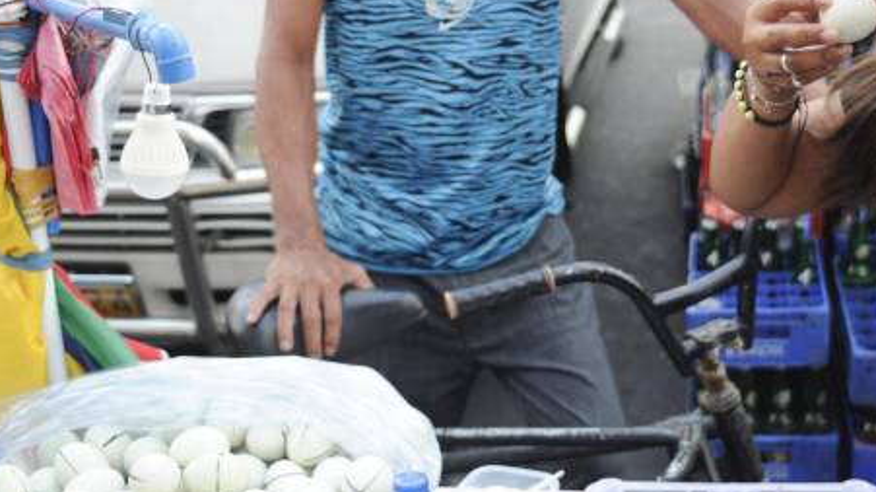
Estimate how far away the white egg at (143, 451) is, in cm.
164.2
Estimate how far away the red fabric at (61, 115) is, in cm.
173.8
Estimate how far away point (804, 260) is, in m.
3.564
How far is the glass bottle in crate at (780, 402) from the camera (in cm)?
344.1
